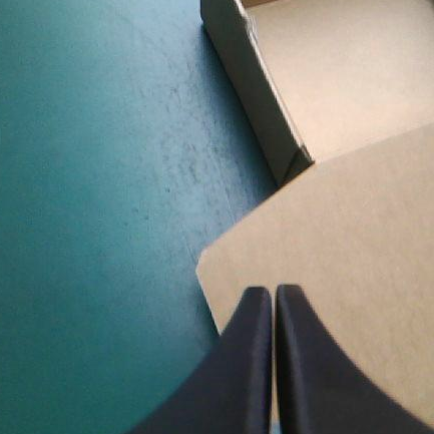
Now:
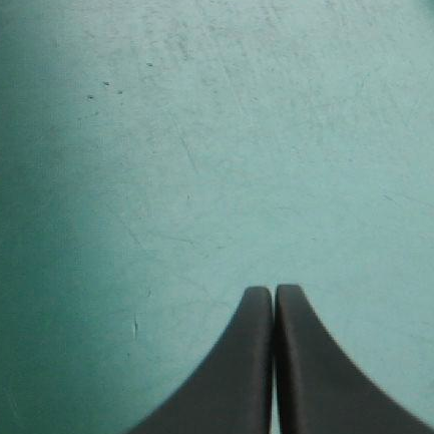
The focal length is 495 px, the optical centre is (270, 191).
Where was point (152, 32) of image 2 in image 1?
[169, 157]
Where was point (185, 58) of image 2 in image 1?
[194, 181]
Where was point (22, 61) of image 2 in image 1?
[74, 195]
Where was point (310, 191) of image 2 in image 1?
hidden
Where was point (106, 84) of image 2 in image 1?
[136, 211]
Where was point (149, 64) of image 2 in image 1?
[167, 190]
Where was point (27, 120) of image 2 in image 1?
[83, 248]
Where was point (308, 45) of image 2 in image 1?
hidden
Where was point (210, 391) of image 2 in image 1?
on the gripper
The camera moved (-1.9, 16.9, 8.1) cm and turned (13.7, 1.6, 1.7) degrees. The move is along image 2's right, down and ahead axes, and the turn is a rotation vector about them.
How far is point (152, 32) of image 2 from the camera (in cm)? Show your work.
In image 1: (169, 157)
Lens distortion: small
Corrected for the turn = (169, 157) rotated by (-13.7, -1.6, -1.7) degrees = (154, 280)
Parallax in y = 280 - 32 = 248 px
Pixels from centre = 280 - 191 = 89 px
Depth = (focal length * move down - pixels from centre * move ahead) / parallax = (495 * 16.9 - 89 * 8.1) / 248 = (8365.5 - 720.9) / 248 = 7644.6 / 248 = 30.8 cm
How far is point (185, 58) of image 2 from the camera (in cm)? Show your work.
In image 1: (194, 181)
Lens distortion: small
Corrected for the turn = (194, 181) rotated by (-13.7, -1.6, -1.7) degrees = (179, 304)
Parallax in y = 304 - 58 = 246 px
Pixels from centre = 304 - 191 = 113 px
Depth = (focal length * move down - pixels from centre * move ahead) / parallax = (495 * 16.9 - 113 * 8.1) / 246 = (8365.5 - 915.3) / 246 = 7450.2 / 246 = 30.3 cm
